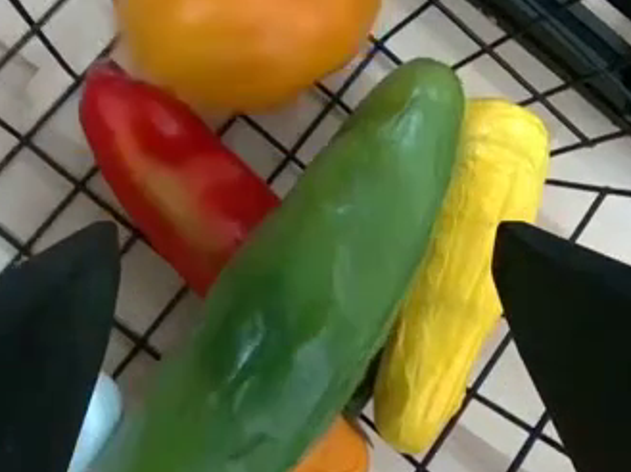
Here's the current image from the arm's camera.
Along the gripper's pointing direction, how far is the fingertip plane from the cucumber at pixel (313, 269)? Roughly 42 mm.
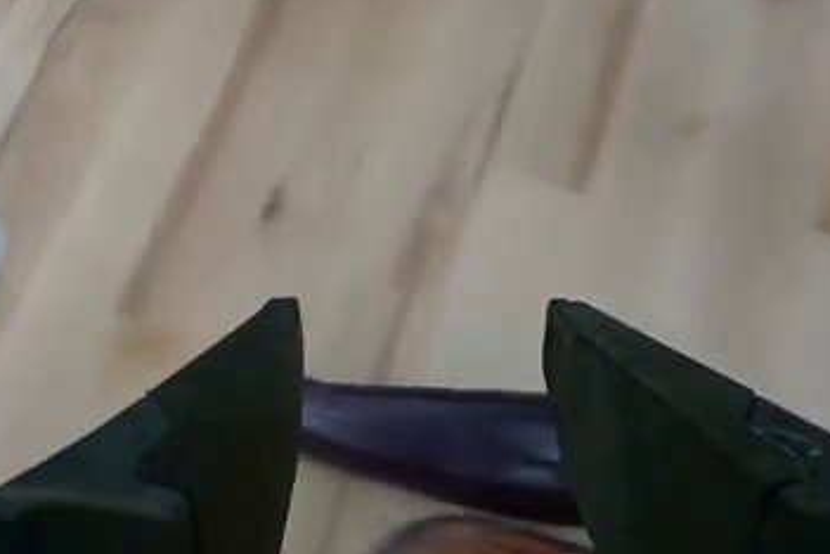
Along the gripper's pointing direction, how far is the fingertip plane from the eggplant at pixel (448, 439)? Roughly 120 mm.
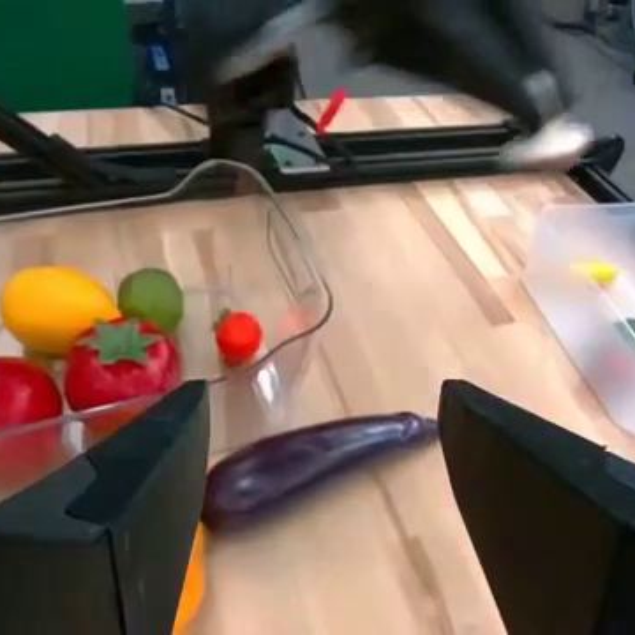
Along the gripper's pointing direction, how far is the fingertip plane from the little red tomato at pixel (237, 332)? Roughly 262 mm.
